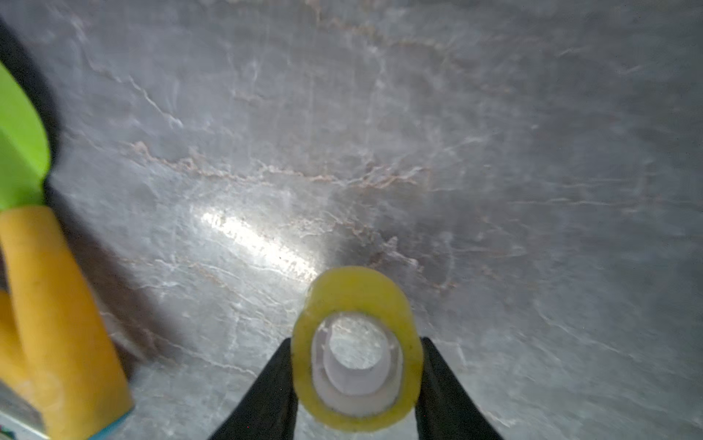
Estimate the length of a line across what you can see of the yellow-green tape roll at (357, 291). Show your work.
Physical size ≈ 4.1 cm
Edge pixels: (290, 349), (423, 349)
Apparent size = 423 - 290 = 133 px
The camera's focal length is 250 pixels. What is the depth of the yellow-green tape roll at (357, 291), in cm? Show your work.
Depth = focal length × physical size / apparent size = 250 × 4.1 / 133 = 7.7 cm
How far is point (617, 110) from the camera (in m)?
0.103
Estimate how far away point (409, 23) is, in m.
0.102
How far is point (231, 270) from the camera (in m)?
0.124
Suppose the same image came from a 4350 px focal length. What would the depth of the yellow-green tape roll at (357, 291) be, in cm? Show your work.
Depth = focal length × physical size / apparent size = 4350 × 4.1 / 133 = 134.1 cm
